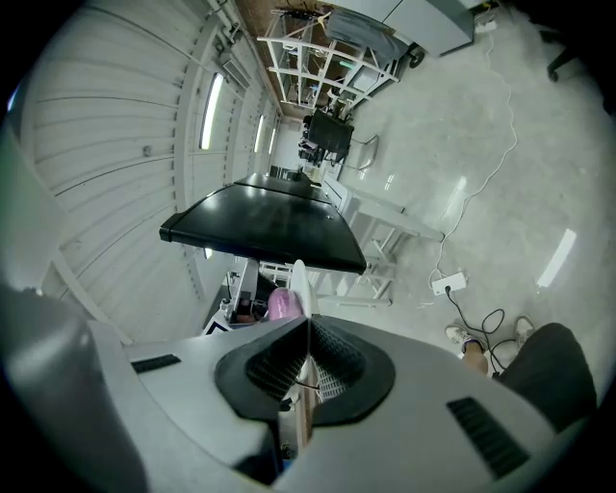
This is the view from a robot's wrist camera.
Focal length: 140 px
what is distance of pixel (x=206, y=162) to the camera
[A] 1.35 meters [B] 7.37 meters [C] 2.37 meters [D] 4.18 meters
[C] 2.37 meters
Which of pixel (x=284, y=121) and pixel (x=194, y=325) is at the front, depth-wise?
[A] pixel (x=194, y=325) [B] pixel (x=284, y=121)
[A] pixel (x=194, y=325)
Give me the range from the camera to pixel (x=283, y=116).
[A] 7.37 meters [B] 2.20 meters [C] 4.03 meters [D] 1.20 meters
[C] 4.03 meters
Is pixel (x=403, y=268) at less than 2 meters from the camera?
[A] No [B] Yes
[B] Yes
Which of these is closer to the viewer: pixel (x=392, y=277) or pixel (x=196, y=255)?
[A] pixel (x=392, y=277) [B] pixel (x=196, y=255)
[A] pixel (x=392, y=277)
